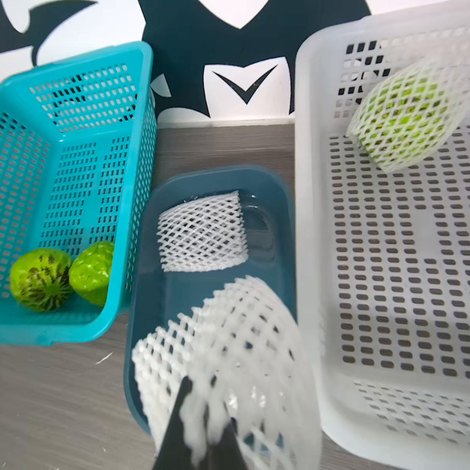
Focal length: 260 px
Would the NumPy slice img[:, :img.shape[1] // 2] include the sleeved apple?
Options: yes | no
no

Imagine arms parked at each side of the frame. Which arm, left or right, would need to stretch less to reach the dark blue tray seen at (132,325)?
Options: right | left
left

